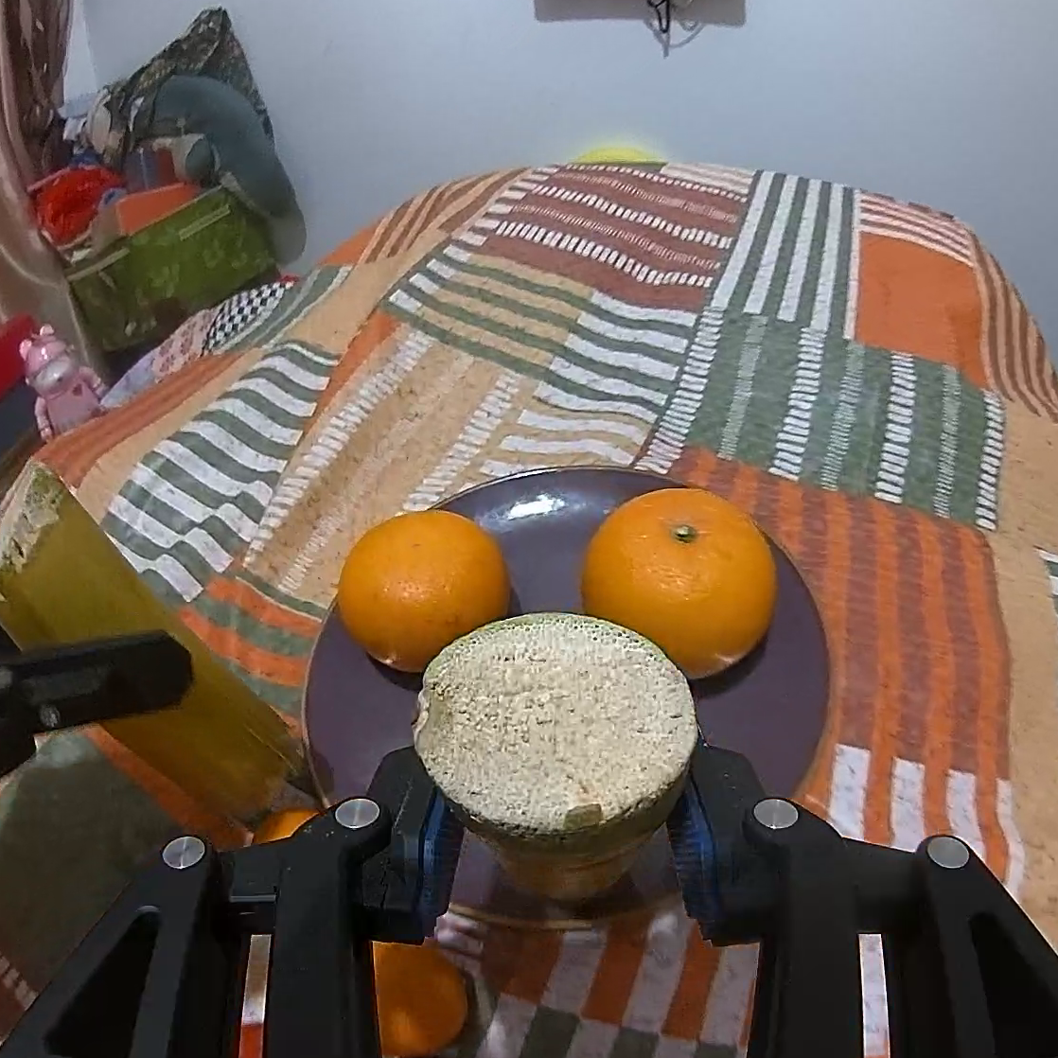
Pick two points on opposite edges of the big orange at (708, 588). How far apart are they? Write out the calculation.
True size ≈ 6.4 cm
Endpoints: (602, 523), (767, 625)
Apparent size = √((767 − 602)² + (625 − 523)²) = 194 px
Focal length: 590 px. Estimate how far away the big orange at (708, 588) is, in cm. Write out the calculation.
Depth = focal length × true size ÷ apparent size = 590 × 6.4 ÷ 194 = 19.5 cm
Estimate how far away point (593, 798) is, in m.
0.081
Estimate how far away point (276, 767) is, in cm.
15.6
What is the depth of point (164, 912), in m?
0.051
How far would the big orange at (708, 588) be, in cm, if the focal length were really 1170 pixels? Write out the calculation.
Depth = focal length × true size ÷ apparent size = 1170 × 6.4 ÷ 194 = 38.6 cm
